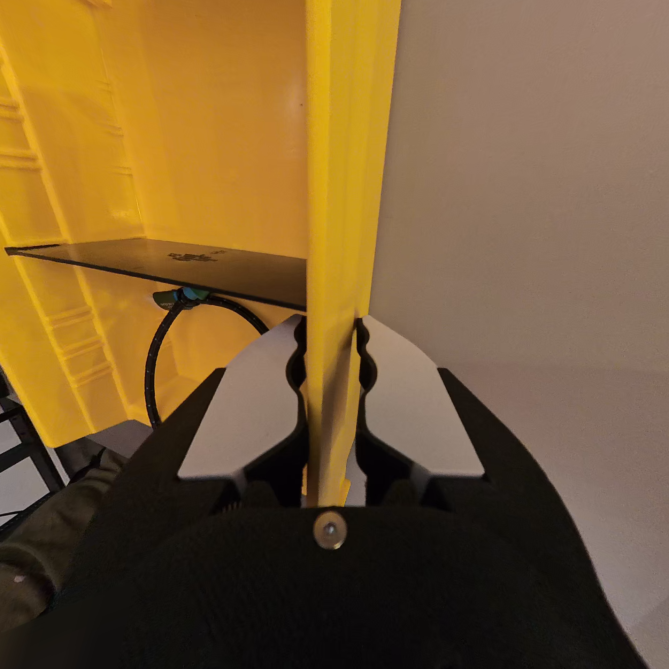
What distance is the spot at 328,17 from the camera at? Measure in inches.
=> About 2.5 in
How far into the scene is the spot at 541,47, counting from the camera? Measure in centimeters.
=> About 10.6 cm
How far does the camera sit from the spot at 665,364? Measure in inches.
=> About 5.1 in
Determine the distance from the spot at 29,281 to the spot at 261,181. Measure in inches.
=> About 6.1 in
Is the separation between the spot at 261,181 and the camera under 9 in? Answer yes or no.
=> Yes
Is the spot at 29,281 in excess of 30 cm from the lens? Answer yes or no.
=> No
